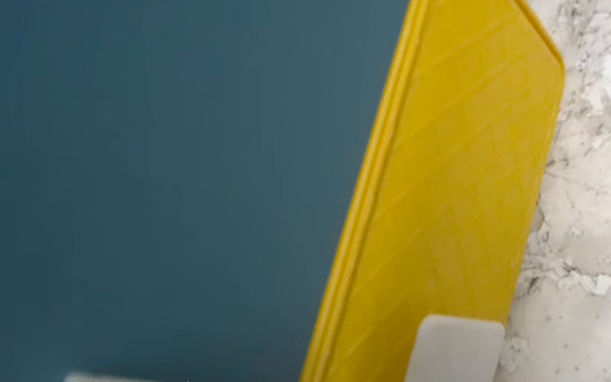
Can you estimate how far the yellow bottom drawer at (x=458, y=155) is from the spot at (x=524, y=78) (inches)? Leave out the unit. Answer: 1.3
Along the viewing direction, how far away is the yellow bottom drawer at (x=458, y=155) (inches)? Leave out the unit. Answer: 4.3
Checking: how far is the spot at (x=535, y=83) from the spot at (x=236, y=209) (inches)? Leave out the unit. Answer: 3.4
